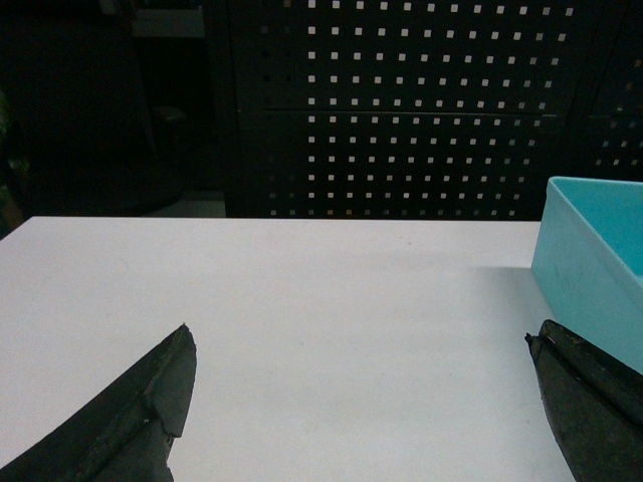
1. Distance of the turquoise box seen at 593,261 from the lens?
Approximately 31.8 centimetres.
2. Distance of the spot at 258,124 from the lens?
Approximately 71.0 centimetres.
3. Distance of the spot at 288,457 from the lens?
Approximately 27.2 centimetres.
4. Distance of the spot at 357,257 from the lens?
Approximately 54.9 centimetres.
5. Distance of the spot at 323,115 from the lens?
Approximately 70.7 centimetres.
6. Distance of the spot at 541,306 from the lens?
Approximately 40.5 centimetres.
